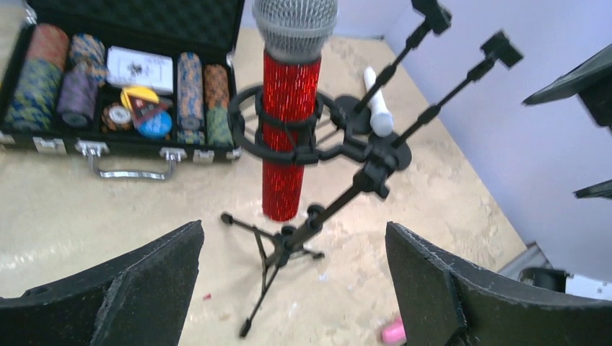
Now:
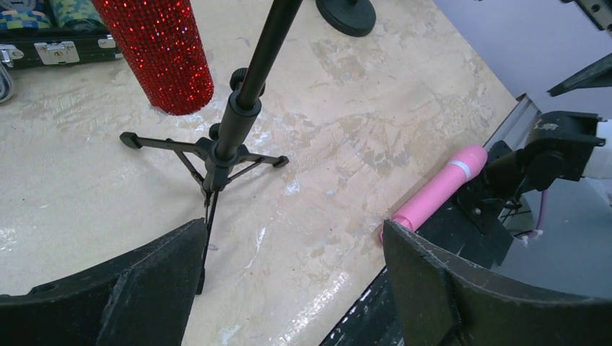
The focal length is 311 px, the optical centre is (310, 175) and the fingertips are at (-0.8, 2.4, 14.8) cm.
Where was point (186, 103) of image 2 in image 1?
[282, 215]
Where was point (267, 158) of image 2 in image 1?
[311, 252]
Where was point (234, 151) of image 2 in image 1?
[296, 246]
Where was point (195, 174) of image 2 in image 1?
[262, 252]
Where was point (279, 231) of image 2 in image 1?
[306, 307]
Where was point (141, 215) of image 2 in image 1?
[219, 270]
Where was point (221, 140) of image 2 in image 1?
[291, 239]
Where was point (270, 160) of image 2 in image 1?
[312, 253]
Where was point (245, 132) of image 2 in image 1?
[309, 239]
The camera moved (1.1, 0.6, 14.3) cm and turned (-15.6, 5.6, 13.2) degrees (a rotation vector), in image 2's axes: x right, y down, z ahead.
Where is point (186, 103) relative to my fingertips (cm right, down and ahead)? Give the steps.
Match in image 1: (282, 215)
Lens distortion: small
With the camera's turn undone = (282, 215) rotated by (15.6, -5.6, -13.2) degrees = (251, 139)
Disparity in x = 251 − 186 = 65 px
Pixels from centre = 251 − 310 = -59 px
Depth = (focal length × move right − pixels from centre × move ahead) ÷ disparity = (311 × 1.1 − (-59) × 14.3) ÷ 65 = (342.1 − (-843.7)) ÷ 65 = 1185.8 ÷ 65 = 18.2 cm
Right of the camera = (x − centre x) × depth ÷ focal length = (186 − 310) × 18.2 ÷ 311 = -7.3 cm
Down from the camera = (y − centre y) × depth ÷ focal length = (103 − 175) × 18.2 ÷ 311 = -4.2 cm
From the fingertips = (right, down, depth) − fingertips = (-7.3, -4.2, 18.2) − (-0.8, 2.4, 14.8) = (-6.5, -6.6, 3.4) cm
Is that point where the fingertips would close? no
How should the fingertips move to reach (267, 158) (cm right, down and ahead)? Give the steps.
Match in image 1: (311, 252)
Lens distortion: small, but the point shifts too little to triangulate reliably
Depth ≈ 31.7 cm
Right of the camera = (x − centre x) × depth ÷ focal length = (267 − 310) × 31.7 ÷ 311 = -4.4 cm
Down from the camera = (y − centre y) × depth ÷ focal length = (158 − 175) × 31.7 ÷ 311 = -1.7 cm
From the fingertips = (right, down, depth) − fingertips = (-4.4, -1.7, 31.7) − (-0.8, 2.4, 14.8) = (-3.6, -4.1, 16.9) cm
Is that point where the fingertips would close? no
